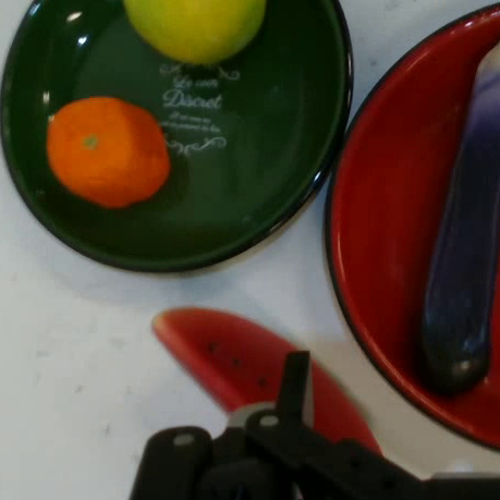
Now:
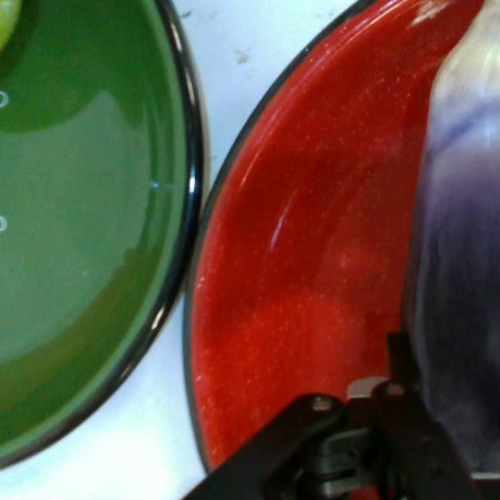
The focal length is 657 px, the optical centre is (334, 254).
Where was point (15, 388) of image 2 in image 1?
[221, 230]
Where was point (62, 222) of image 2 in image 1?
[261, 140]
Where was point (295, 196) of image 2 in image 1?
[398, 126]
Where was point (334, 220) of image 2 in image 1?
[418, 145]
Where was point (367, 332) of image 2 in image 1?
[431, 210]
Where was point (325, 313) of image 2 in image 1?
[407, 197]
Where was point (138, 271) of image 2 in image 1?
[303, 165]
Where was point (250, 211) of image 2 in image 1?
[374, 125]
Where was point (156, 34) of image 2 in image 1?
[337, 32]
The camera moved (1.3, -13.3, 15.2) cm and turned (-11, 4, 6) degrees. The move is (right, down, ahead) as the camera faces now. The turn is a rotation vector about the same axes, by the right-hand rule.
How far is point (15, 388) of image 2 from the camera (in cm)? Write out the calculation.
Match in image 1: (221, 230)
Lens distortion: small
With the camera's turn undone = (221, 230) rotated by (11, -4, -6) degrees = (161, 115)
Shift in y = 115 − 388 = -273 px
Pixels from centre = 115 − 254 = -139 px
Depth = (focal length × move down − pixels from centre × move ahead) / shift = (657 × (-13.3) − (-139) × 15.2) / (-273) = (-8738.1 − (-2112.8)) / (-273) = -6625.3 / (-273) = 24.3 cm
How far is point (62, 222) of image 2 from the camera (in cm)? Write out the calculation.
Match in image 1: (261, 140)
Lens distortion: small
With the camera's turn undone = (261, 140) rotated by (11, -4, -6) degrees = (190, 13)
Shift in y = 13 − 222 = -209 px
Pixels from centre = 13 − 254 = -241 px
Depth = (focal length × move down − pixels from centre × move ahead) / shift = (657 × (-13.3) − (-241) × 15.2) / (-209) = (-8738.1 − (-3663.2)) / (-209) = -5074.9 / (-209) = 24.3 cm
